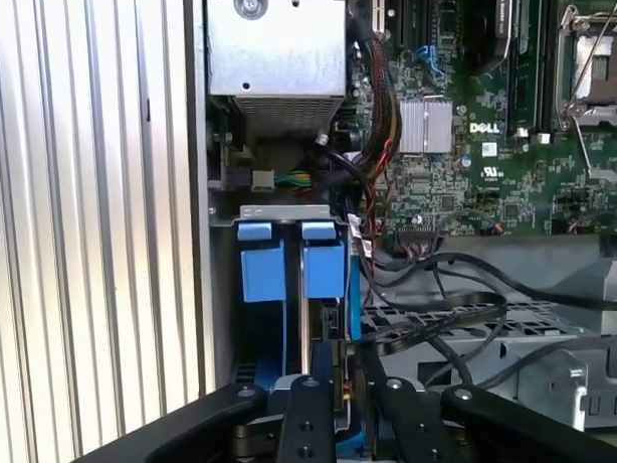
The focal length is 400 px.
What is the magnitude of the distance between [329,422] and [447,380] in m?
0.210

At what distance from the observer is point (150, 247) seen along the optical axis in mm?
347

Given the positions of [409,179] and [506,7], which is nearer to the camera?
[506,7]

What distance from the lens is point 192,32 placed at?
0.568 feet

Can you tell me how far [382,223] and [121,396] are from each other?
0.915 ft

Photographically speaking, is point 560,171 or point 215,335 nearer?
point 215,335

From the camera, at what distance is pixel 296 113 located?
22.1 cm

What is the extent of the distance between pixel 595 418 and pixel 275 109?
0.307m

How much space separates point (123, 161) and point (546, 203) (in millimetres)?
370

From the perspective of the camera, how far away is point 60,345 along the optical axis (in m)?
0.346

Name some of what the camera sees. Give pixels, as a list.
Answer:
- black disk wire (431,326)

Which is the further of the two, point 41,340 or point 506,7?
point 41,340

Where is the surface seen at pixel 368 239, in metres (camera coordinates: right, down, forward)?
(0.052, 0.007, 0.344)

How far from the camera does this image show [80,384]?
351 mm

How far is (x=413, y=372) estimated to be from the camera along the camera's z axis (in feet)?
0.883

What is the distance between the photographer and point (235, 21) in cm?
17.8

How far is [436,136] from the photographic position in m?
0.328

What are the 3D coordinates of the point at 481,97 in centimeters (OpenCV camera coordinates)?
(14.6, -11.3, 33.2)
